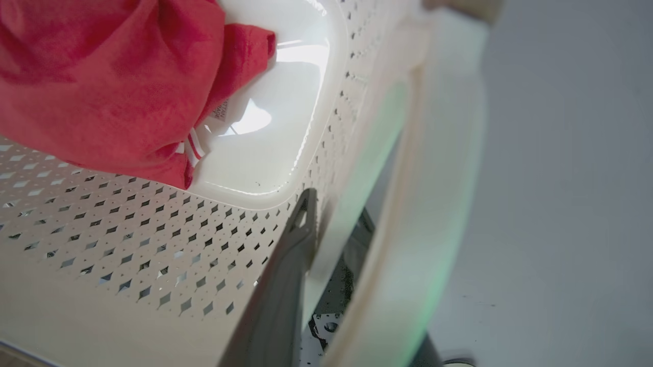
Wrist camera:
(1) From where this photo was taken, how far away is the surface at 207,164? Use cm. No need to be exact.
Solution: 25 cm
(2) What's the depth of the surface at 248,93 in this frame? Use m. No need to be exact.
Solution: 0.23 m
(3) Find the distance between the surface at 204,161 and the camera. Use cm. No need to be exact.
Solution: 25 cm
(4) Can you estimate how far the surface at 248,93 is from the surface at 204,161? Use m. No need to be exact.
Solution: 0.08 m
